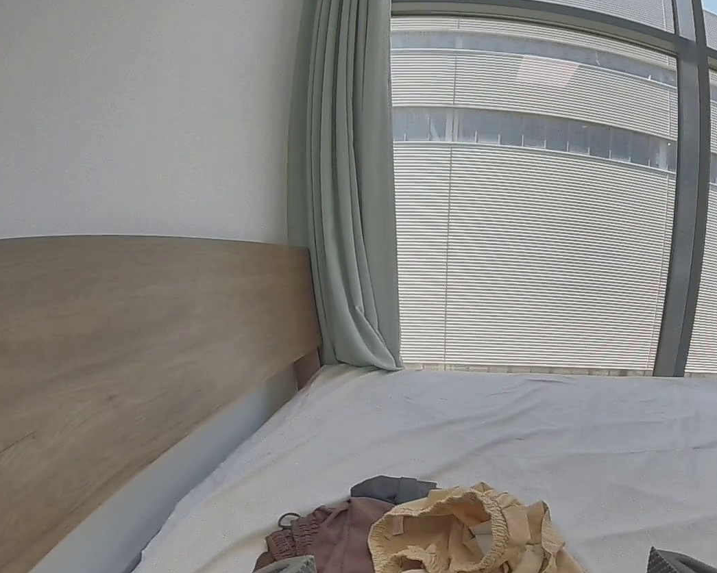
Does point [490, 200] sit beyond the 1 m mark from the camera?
yes
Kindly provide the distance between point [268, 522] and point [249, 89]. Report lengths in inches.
roughly 46.7 in
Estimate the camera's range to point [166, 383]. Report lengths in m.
roughly 0.670 m
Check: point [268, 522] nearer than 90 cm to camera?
yes
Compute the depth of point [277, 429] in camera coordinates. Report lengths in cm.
roughly 88.6 cm
